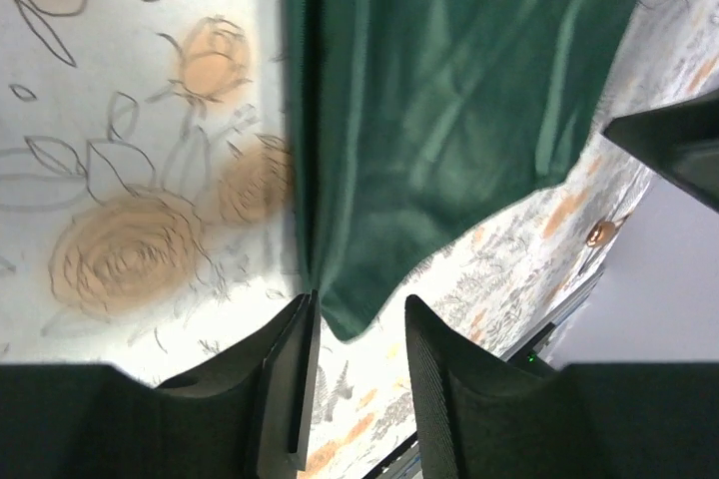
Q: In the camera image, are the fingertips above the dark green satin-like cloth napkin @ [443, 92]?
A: No.
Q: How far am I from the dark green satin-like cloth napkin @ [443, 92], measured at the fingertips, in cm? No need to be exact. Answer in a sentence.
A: It's 9 cm.
